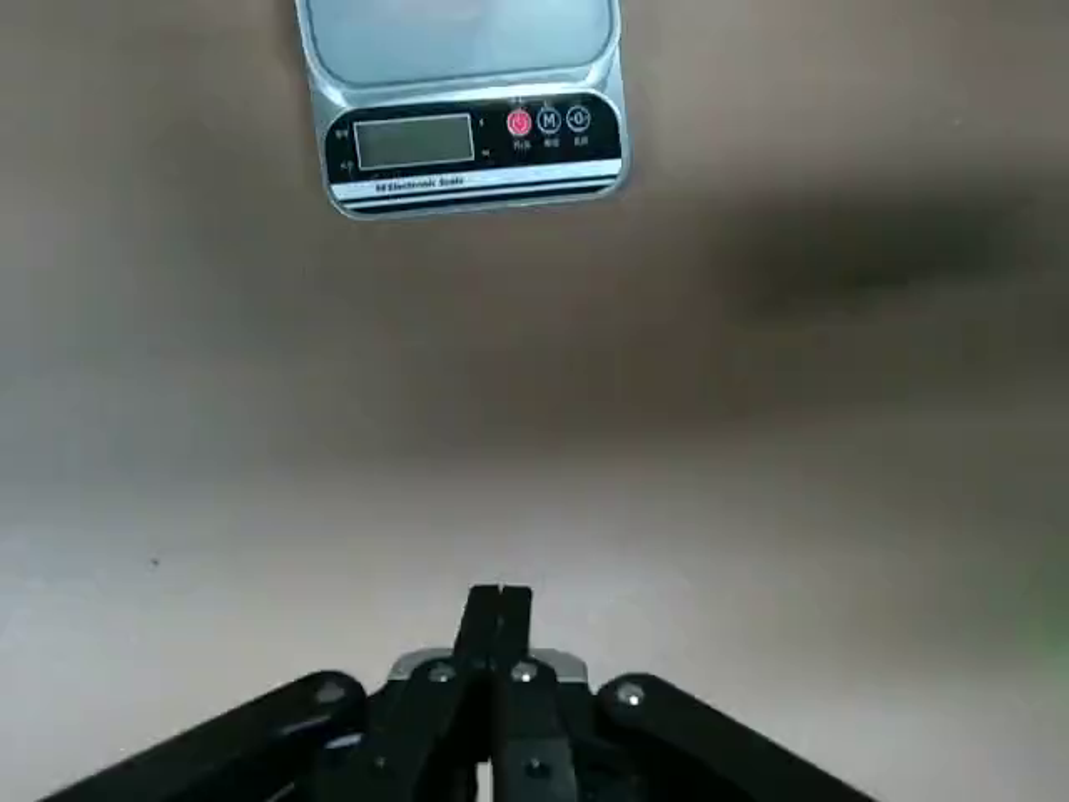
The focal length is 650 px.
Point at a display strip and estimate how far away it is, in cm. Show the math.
Location: (415, 142)
Endpoints: (356, 146), (471, 137)
Span in the image = √((471 - 356)² + (146 - 137)²) = 115 px
Physical span ≈ 5.4 cm
Distance from the camera = focal length · physical span / span in the image = 650 · 5.4 / 115 = 30.5 cm
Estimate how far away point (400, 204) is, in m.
0.307
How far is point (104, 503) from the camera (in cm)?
32.0
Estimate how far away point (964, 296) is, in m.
0.365
